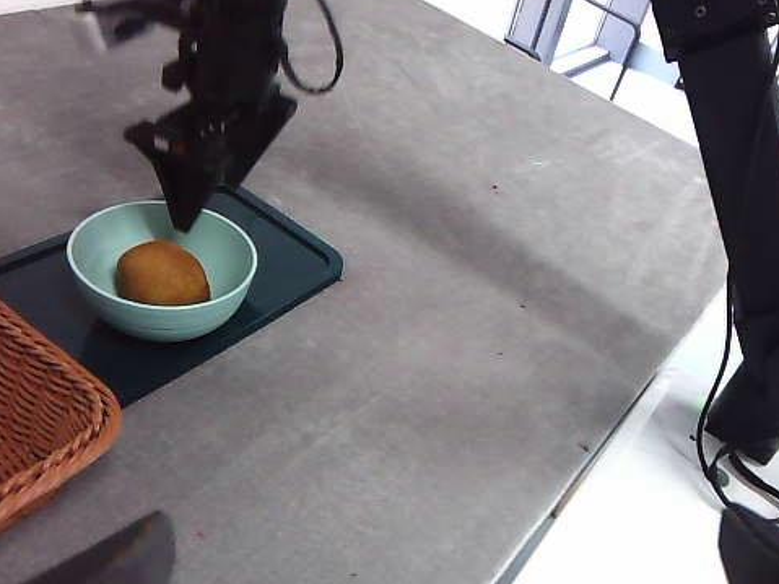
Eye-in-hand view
The side of the gripper that the fruit is on is the left.
In the pointing direction, the distance still to close between the jaws and the fruit is 39.2 cm.
